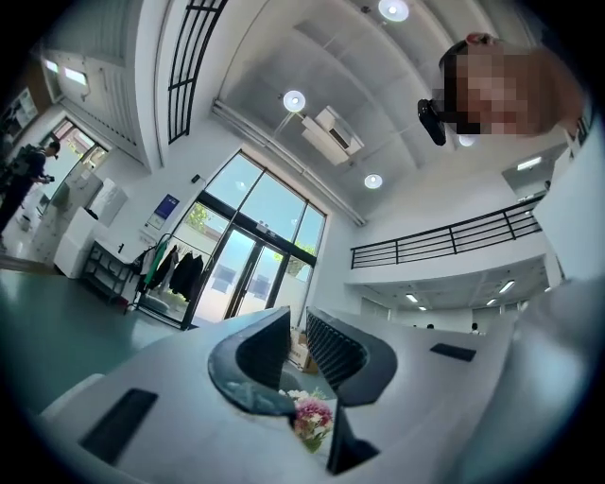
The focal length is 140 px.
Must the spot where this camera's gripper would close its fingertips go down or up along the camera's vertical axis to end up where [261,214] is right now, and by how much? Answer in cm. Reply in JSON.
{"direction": "up", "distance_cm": 70.1}

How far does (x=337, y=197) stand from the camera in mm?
4566

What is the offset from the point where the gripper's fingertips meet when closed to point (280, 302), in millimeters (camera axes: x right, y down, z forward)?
(-511, 1567, 3283)

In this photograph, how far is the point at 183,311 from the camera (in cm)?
210.5

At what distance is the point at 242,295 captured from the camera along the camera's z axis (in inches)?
113.83

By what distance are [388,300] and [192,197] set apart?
777.6 cm

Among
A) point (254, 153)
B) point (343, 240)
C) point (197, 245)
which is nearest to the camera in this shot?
point (197, 245)

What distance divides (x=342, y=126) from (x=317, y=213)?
2.830 m

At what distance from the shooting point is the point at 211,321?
2.373m

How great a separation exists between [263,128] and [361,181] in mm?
3928

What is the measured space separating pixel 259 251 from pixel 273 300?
1.228 meters

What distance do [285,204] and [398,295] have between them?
211.73 inches

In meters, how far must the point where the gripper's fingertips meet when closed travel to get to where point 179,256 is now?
2.971

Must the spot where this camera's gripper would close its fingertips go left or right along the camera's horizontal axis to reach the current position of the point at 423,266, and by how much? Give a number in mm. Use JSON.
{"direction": "right", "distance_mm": 3008}

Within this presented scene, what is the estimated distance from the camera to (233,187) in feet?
10.892

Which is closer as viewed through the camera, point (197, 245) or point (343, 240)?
point (197, 245)

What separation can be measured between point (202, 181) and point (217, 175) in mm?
619

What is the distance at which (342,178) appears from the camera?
5120 mm

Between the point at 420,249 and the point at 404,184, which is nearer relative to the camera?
the point at 420,249

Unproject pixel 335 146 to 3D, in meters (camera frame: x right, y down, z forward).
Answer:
(0.955, -2.525, 3.475)

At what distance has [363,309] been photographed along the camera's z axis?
497.2 centimetres

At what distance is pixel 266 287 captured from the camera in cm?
328.3

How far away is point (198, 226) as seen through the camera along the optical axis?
2.646m

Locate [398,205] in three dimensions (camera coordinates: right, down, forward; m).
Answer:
(3.385, -1.145, 4.303)

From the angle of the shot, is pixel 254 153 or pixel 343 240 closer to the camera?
pixel 254 153

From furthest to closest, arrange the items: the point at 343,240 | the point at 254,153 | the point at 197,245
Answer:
the point at 343,240, the point at 254,153, the point at 197,245

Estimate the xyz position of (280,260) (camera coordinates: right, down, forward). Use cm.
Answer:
(-52.5, 57.0, 368.9)
